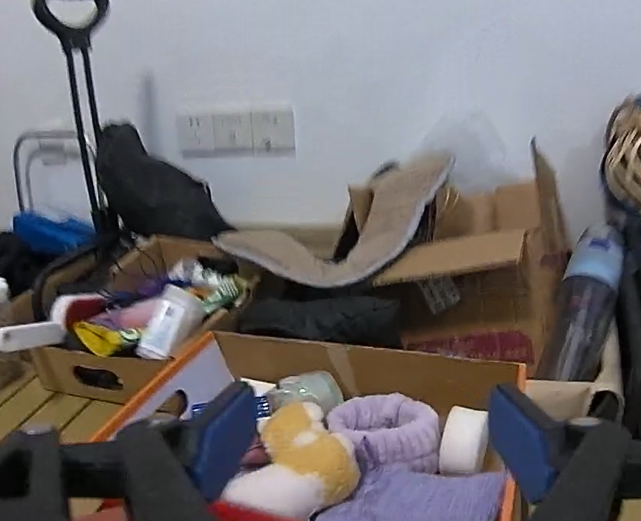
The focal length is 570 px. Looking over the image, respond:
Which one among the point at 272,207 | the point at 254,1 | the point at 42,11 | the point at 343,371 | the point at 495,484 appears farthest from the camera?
the point at 272,207

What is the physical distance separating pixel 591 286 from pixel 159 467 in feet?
2.02

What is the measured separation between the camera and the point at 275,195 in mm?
1125

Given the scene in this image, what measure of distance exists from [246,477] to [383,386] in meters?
0.18

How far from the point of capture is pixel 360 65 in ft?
3.22

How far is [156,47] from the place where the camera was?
3.558 feet

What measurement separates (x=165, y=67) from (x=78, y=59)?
21.2 centimetres

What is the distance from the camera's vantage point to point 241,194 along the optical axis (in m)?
1.15

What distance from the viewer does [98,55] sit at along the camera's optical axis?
112.9 centimetres

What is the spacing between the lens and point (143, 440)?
8.8 cm

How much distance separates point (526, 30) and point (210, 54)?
0.60 meters

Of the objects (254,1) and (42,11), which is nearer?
(42,11)

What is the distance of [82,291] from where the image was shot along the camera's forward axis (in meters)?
0.78

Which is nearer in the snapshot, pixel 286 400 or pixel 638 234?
pixel 286 400

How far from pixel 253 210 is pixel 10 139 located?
70.4 centimetres

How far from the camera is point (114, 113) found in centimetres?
117.0

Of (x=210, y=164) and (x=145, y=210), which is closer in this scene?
(x=145, y=210)

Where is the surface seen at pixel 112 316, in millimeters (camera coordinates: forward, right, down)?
(640, -247, 65)

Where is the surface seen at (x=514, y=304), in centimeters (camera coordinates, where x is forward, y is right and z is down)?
(63.2, 22.5, 5.2)

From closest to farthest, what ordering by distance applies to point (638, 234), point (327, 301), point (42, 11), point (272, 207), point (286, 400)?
point (286, 400), point (327, 301), point (638, 234), point (42, 11), point (272, 207)

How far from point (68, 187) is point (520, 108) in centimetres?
102.0

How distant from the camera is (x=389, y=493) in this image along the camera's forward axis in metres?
0.39

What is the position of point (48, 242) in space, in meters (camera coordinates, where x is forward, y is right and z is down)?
(1.166, -0.610, -0.039)
